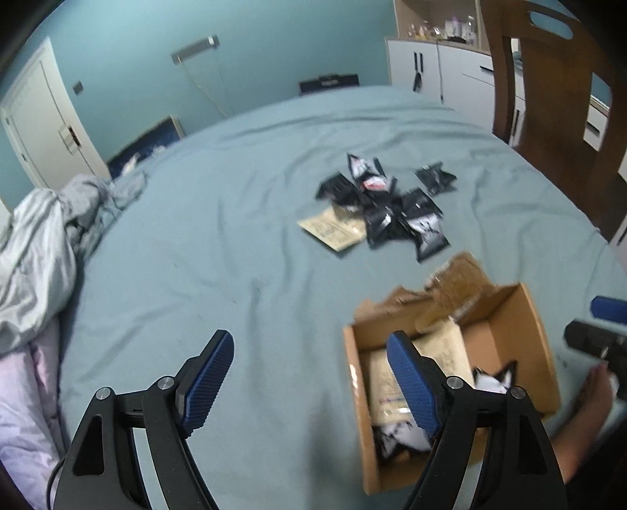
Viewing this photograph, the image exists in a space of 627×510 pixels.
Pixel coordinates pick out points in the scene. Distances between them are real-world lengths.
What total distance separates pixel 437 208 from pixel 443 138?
272 mm

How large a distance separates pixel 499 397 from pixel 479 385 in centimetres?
12.3

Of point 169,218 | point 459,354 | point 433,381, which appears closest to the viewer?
point 433,381

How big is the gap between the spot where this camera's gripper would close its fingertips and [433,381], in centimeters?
7.4

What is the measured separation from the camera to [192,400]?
0.209 feet

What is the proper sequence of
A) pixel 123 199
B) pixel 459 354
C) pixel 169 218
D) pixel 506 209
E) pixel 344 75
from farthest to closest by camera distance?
pixel 344 75 > pixel 123 199 > pixel 169 218 > pixel 506 209 > pixel 459 354

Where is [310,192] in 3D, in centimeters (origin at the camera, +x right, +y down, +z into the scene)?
(-0.1, -12.5, 38.5)

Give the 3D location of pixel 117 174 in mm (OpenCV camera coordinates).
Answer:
(-1543, -743, 1364)

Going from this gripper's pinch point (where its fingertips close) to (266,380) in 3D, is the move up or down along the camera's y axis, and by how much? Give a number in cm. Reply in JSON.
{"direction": "down", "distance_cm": 7.8}

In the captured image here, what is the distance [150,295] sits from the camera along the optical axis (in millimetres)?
317

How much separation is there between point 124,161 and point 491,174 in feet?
7.005

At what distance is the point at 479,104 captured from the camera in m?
0.780

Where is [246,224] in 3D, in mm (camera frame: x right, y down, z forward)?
(-102, -68, 367)

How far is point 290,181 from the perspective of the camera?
41.5 centimetres

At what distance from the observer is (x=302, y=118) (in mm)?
602

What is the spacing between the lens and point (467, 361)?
152mm

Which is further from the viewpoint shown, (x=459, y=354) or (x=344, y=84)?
(x=344, y=84)

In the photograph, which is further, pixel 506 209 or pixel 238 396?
pixel 506 209

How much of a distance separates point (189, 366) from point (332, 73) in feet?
6.167

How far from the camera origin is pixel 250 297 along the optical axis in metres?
0.284

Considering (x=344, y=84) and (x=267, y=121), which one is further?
(x=344, y=84)

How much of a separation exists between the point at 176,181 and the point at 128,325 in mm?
414

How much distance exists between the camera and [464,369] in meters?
0.149

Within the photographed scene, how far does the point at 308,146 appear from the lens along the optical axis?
1.604 ft

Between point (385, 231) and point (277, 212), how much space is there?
169 millimetres

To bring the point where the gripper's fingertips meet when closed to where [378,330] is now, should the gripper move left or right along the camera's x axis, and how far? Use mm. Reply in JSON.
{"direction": "right", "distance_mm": 53}

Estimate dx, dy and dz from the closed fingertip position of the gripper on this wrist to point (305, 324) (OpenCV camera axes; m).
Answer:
(-0.007, 0.025, 0.122)
